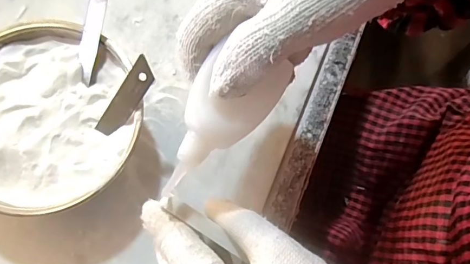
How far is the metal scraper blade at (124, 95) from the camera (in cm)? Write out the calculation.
Opposite edges: (148, 63), (104, 135)
True size ≈ 6.2 cm
Apparent size = √((148 - 104)² + (135 - 63)²) = 84 px
Focal length ≈ 400 px
Depth = focal length × true size / apparent size = 400 × 6.2 / 84 = 29.5 cm
